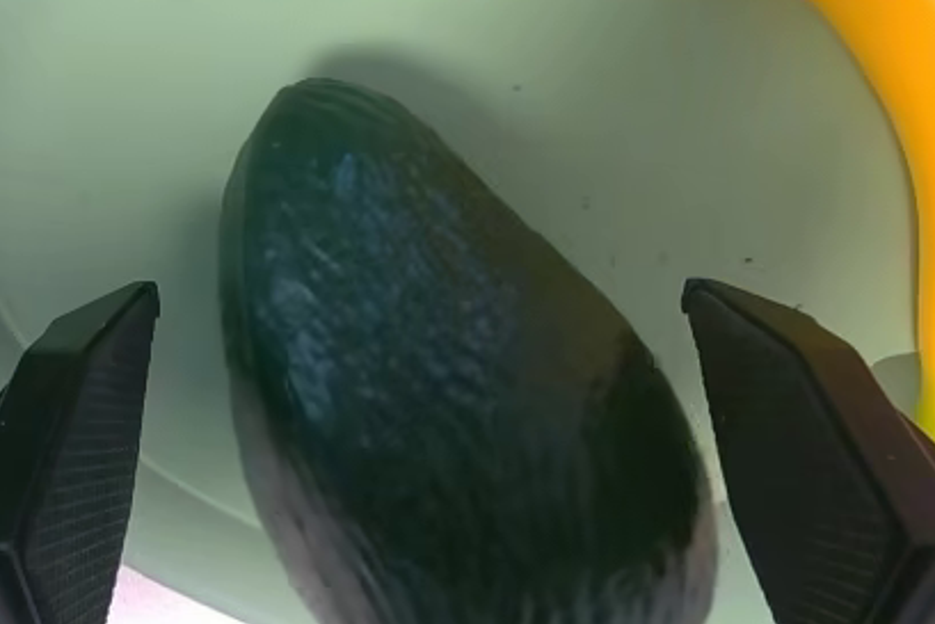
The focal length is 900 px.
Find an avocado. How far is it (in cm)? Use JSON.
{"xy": [453, 398], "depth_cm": 10.3}
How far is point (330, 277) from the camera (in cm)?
10.8
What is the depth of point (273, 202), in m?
0.112
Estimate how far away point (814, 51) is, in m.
0.147
